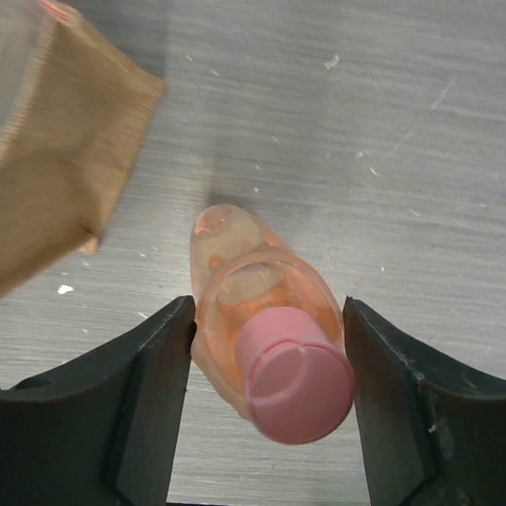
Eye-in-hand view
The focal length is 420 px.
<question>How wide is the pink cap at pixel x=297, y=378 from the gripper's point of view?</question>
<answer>2.8 cm</answer>
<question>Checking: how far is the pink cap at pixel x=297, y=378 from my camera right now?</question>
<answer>10.8 cm</answer>
